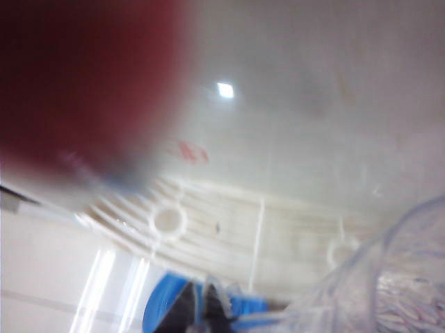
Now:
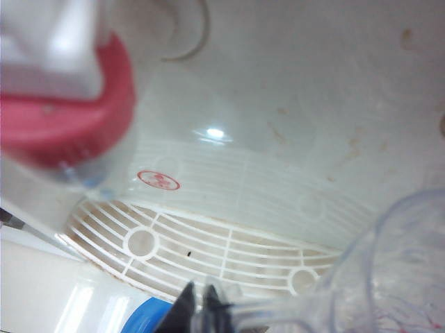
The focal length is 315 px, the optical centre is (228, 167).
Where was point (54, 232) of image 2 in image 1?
[73, 212]
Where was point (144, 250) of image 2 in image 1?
[172, 227]
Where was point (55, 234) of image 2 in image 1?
[74, 214]
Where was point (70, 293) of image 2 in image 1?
[92, 263]
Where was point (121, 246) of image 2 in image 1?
[146, 223]
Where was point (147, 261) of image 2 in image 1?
[175, 238]
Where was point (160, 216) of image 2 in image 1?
[186, 190]
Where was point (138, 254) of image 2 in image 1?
[165, 232]
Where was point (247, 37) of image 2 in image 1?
out of view
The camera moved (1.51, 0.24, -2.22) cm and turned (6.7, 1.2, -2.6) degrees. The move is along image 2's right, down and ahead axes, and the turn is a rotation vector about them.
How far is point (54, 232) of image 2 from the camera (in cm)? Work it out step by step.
In image 1: (73, 212)
Lens distortion: small
Without the rotation = (73, 212) rotated by (-6.7, -1.2, 2.6) degrees = (58, 244)
Disparity in y = 244 - 232 = 12 px
Pixels from centre = 244 - 167 = 77 px
Depth = (focal length * move down - pixels from centre * move ahead) / disparity = (315 * 0.24 - 77 * (-2.22)) / 12 = (75.6 - (-170.94)) / 12 = 246.54 / 12 = 20.5 cm
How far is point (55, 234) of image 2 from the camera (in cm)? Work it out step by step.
In image 1: (74, 214)
Lens distortion: small
Without the rotation = (74, 214) rotated by (-6.7, -1.2, 2.6) degrees = (59, 246)
Disparity in y = 246 - 234 = 12 px
Pixels from centre = 246 - 167 = 79 px
Depth = (focal length * move down - pixels from centre * move ahead) / disparity = (315 * 0.24 - 79 * (-2.22)) / 12 = (75.6 - (-175.38)) / 12 = 250.98 / 12 = 20.9 cm
